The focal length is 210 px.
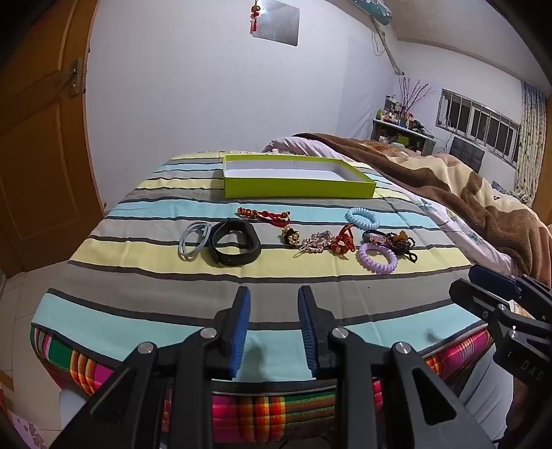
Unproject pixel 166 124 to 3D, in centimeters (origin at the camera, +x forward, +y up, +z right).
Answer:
(104.4, 68.7, -65.1)

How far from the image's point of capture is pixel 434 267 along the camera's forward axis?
0.23m

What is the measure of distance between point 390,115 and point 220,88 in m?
2.06

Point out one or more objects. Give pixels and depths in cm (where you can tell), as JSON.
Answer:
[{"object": "purple coil tie", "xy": [378, 257]}, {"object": "black wristband", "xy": [235, 247], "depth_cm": 22.9}, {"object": "red knotted cord", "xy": [264, 215]}, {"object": "blue coil tie", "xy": [361, 217]}, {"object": "shallow lime-green box", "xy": [297, 188], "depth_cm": 33.2}, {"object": "cluttered shelf", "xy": [400, 127], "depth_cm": 186.6}]

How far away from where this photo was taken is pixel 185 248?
220mm

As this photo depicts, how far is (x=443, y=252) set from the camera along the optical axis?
251 millimetres

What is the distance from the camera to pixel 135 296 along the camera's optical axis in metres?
0.16

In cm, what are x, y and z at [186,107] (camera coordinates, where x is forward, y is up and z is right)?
(105.3, 80.0, -53.1)

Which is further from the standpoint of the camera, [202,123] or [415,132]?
[415,132]

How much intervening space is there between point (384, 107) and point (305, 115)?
1.38 metres

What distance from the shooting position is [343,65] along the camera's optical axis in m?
1.42

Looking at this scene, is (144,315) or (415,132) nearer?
(144,315)

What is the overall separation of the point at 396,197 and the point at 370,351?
1.362ft

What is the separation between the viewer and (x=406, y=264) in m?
0.23

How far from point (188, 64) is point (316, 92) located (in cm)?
108.1

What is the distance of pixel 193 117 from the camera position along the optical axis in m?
1.11

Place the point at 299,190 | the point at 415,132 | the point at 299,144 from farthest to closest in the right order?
the point at 415,132, the point at 299,144, the point at 299,190

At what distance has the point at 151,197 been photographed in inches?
11.96
